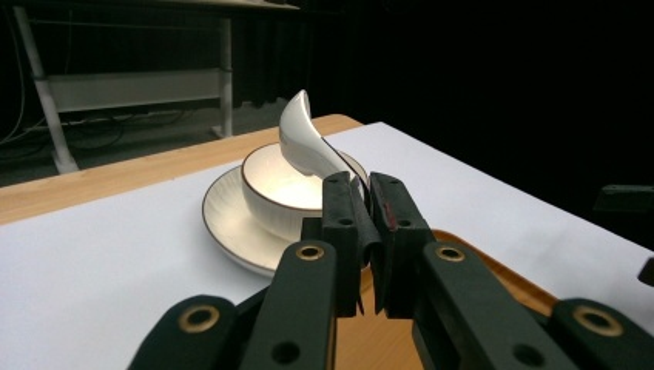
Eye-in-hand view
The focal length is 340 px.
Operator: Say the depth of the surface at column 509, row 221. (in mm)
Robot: Around 407mm
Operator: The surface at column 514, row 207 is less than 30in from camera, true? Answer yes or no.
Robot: Yes
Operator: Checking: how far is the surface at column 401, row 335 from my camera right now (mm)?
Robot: Around 248mm
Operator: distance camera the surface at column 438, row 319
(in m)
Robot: Around 0.066m
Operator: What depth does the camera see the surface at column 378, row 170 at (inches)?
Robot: Around 17.5in
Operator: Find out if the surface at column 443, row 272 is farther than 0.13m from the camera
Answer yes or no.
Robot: No
